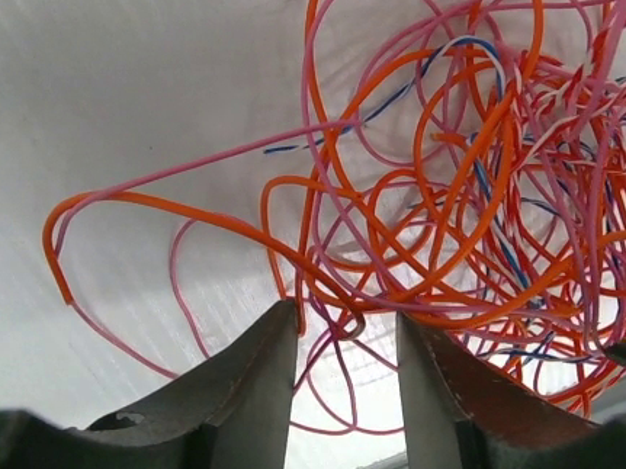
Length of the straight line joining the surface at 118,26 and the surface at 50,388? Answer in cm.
Approximately 10.7 centimeters
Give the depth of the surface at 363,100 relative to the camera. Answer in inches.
Approximately 5.5 inches
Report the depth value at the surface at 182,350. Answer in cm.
Approximately 17.0 centimeters
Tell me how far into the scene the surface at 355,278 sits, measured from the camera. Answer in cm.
Approximately 16.3 centimeters
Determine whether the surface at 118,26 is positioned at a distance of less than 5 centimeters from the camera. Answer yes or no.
No
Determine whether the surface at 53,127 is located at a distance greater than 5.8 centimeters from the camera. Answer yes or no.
Yes
